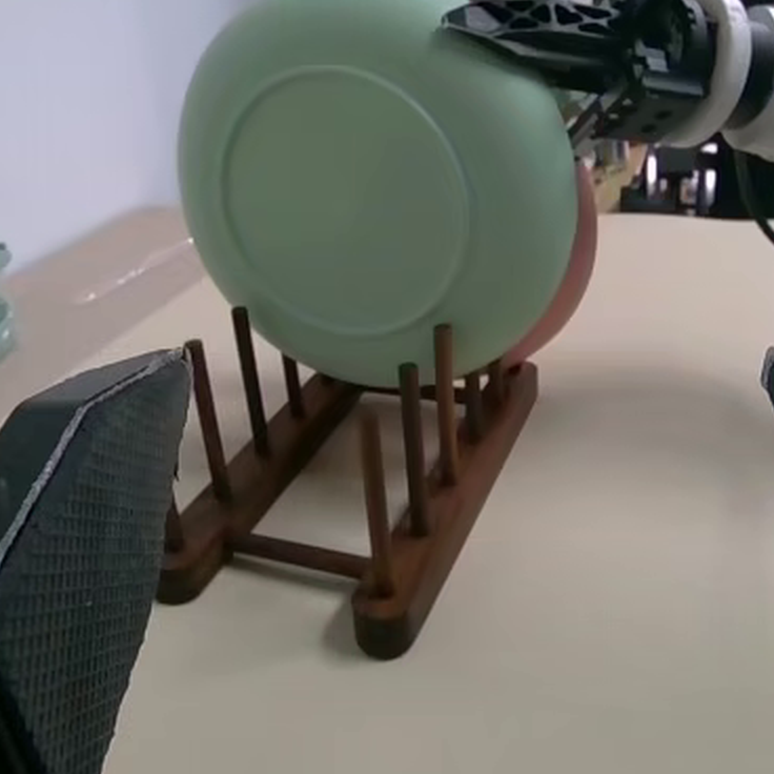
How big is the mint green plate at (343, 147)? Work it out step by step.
Actual span: about 17.6 cm
Edges: (227, 26), (522, 335)
Apparent span = sqrt((522 - 227)^2 + (335 - 26)^2) = 427 px
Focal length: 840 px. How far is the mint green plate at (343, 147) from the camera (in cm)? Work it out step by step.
Depth = focal length * actual span / apparent span = 840 * 17.6 / 427 = 34.6 cm
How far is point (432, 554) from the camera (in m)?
0.327
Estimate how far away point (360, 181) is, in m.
0.334
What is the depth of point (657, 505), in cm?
36.8
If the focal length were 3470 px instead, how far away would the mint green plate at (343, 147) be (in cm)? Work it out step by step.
Depth = focal length * actual span / apparent span = 3470 * 17.6 / 427 = 143.0 cm
